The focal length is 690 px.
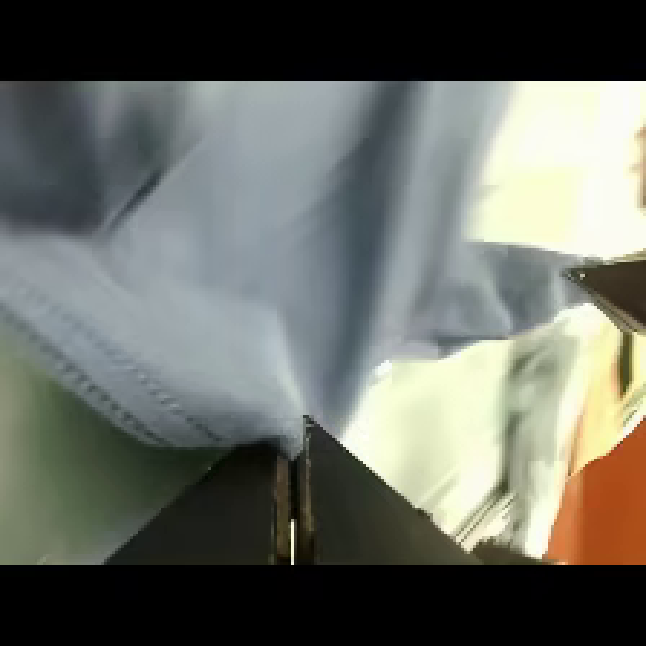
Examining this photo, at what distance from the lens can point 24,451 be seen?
0.236 m
